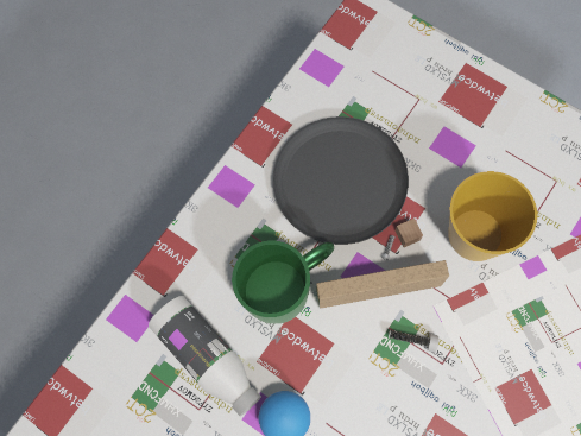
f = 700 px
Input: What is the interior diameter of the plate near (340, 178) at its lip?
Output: Around 15.7 centimeters.
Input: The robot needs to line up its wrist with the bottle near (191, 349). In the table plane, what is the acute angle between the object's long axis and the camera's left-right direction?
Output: Around 47 deg.
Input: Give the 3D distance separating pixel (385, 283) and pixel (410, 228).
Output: Around 8.6 centimeters.
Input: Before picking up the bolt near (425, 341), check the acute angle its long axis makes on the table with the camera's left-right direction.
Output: Around 13 deg.
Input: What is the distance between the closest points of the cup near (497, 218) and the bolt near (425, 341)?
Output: Around 9.4 centimeters.
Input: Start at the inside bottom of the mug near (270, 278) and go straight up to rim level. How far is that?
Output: Around 6.6 centimeters.
